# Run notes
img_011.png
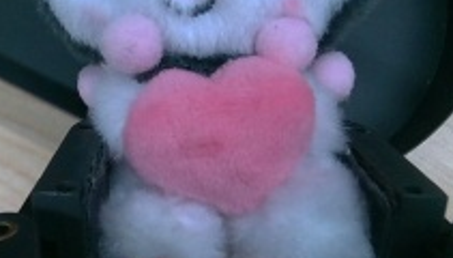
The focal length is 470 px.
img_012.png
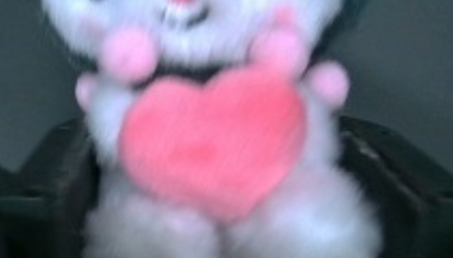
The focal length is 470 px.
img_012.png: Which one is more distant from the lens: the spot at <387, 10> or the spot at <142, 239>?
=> The spot at <387, 10>
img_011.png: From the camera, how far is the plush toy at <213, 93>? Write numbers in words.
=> Seven centimetres
